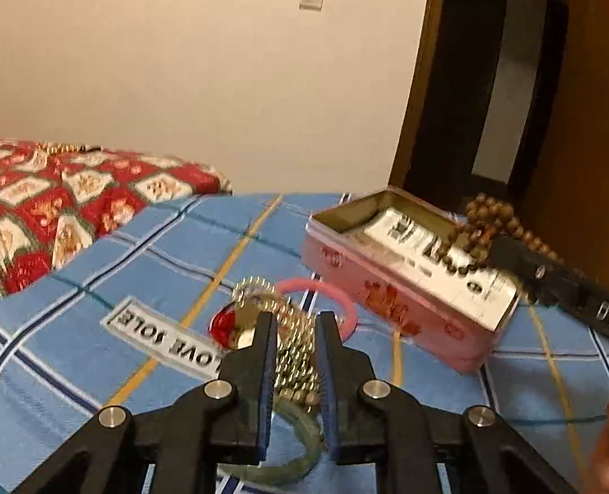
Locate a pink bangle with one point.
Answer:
[334, 296]

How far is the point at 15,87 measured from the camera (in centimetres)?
121.6

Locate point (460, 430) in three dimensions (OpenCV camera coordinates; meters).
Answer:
(0.037, 0.044, 0.068)

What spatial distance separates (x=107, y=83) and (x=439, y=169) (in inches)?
105.60

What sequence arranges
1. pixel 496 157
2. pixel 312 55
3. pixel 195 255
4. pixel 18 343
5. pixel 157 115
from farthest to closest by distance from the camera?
1. pixel 496 157
2. pixel 157 115
3. pixel 312 55
4. pixel 195 255
5. pixel 18 343

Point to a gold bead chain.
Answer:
[289,341]

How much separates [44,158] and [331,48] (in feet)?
3.520

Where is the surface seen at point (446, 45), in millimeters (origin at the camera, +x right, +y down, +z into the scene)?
(1199, -1658, 2343)

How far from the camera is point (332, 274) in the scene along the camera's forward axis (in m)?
0.308

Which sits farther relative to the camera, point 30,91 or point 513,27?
point 513,27

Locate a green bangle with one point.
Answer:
[298, 465]

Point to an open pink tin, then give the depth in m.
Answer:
(402, 313), 0.264 m

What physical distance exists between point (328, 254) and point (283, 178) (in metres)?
1.179

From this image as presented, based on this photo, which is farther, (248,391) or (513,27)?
(513,27)

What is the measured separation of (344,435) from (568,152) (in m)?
1.683

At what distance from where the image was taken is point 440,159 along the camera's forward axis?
2856 mm

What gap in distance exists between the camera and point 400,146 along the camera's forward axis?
1.331m

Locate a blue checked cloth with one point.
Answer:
[154, 273]

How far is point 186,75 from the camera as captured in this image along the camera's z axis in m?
1.229

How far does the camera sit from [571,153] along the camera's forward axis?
1.152 m

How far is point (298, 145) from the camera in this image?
4.477 feet

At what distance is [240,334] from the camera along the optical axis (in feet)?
0.761
